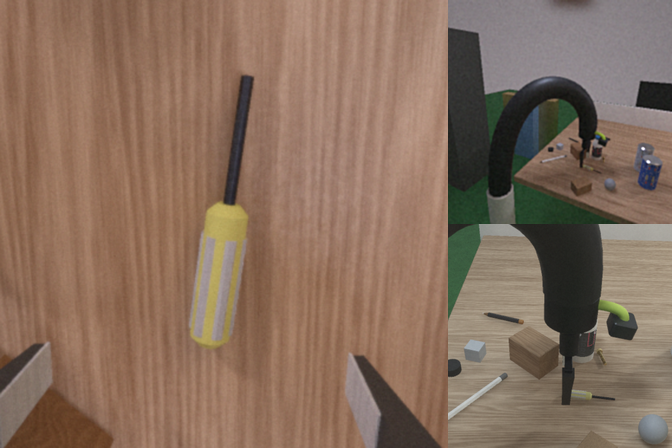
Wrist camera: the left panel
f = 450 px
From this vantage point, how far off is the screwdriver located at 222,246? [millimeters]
Approximately 135 millimeters.
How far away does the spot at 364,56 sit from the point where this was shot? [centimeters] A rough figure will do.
Approximately 13 centimeters.
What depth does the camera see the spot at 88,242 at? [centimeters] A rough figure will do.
Approximately 15 centimeters.
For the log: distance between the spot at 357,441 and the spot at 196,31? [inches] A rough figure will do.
Approximately 6 inches.
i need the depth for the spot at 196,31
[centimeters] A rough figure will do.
Approximately 14 centimeters.
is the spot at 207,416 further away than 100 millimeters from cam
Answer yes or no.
Yes.
